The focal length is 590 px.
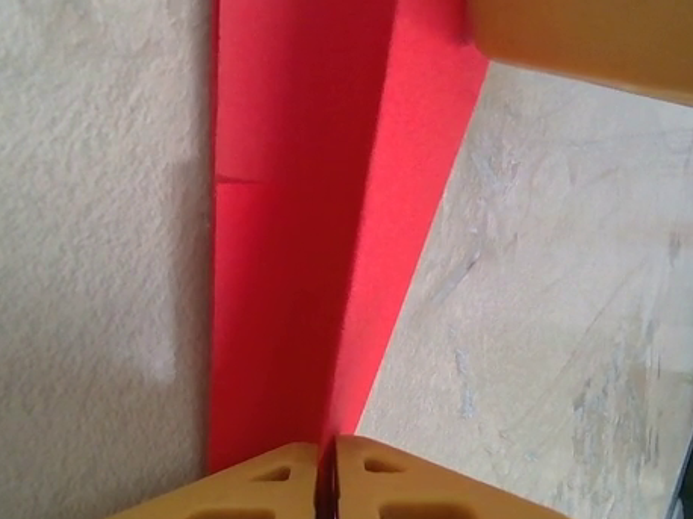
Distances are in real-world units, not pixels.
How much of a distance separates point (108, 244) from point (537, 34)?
6.2 centimetres

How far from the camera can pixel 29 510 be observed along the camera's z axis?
0.067 meters

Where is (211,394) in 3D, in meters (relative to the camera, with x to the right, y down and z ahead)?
(-0.020, 0.020, 0.085)

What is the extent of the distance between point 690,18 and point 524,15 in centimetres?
2.3

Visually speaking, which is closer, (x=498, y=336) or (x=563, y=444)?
(x=498, y=336)

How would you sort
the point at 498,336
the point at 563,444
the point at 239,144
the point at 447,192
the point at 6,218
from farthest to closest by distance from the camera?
the point at 563,444, the point at 498,336, the point at 447,192, the point at 239,144, the point at 6,218

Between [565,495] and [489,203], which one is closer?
[489,203]

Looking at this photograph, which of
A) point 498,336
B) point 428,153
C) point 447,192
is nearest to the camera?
point 428,153

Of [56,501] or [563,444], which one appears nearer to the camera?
[56,501]

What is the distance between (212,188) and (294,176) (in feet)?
0.040

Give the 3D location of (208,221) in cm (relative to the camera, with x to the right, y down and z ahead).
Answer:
(-2.0, -0.5, 8.4)

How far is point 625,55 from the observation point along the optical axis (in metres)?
0.069

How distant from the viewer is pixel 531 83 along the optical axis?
0.546ft

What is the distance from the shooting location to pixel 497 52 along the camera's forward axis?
8.6cm

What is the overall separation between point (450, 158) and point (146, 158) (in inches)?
2.60

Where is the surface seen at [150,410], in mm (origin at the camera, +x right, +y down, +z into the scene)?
(-26, 20, 79)

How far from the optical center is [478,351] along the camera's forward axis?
0.149m

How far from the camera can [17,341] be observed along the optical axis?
2.56 inches

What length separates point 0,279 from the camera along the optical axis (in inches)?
2.49

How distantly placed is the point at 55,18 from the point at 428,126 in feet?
0.213

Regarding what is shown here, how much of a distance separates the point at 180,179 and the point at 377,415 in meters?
0.063

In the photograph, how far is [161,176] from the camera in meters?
0.078

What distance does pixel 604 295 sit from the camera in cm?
22.1
